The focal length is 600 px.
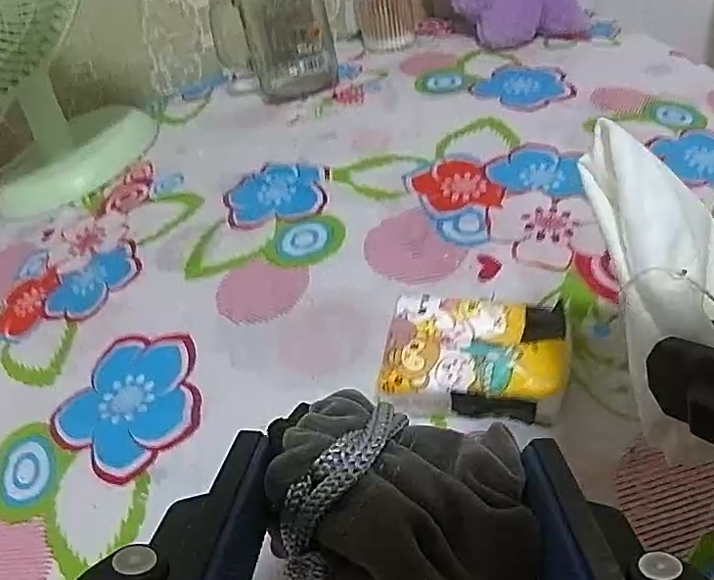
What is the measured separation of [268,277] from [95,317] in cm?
11.3

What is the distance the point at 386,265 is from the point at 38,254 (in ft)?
0.91

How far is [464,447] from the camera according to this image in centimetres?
11.6

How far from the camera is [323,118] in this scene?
0.48 meters

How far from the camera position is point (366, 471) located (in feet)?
0.35

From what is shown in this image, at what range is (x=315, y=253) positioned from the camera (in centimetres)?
34.1

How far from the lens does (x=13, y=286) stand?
39.2 centimetres

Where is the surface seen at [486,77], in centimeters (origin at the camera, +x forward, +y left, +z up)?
(48.2, -10.9, 18.1)

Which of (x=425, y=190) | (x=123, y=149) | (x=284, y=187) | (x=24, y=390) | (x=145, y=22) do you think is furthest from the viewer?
(x=145, y=22)

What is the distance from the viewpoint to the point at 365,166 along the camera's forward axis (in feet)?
1.33

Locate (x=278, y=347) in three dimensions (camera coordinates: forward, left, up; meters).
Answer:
(0.291, 0.038, -0.028)

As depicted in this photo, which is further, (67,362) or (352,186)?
(352,186)

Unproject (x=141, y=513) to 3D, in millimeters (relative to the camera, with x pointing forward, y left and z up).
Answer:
(233, 93, -95)

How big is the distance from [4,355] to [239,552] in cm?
31.8

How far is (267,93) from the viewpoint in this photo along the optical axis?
51.4cm

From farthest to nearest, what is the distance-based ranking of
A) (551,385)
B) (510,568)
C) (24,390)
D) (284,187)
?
1. (284,187)
2. (24,390)
3. (551,385)
4. (510,568)

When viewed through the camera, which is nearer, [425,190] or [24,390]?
[24,390]

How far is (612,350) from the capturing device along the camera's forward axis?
0.810 ft

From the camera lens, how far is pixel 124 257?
385 millimetres

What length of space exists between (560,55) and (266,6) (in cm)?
26.6

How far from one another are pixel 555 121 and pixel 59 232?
38.6 centimetres

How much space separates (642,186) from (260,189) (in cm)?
30.3

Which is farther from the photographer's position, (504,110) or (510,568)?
(504,110)
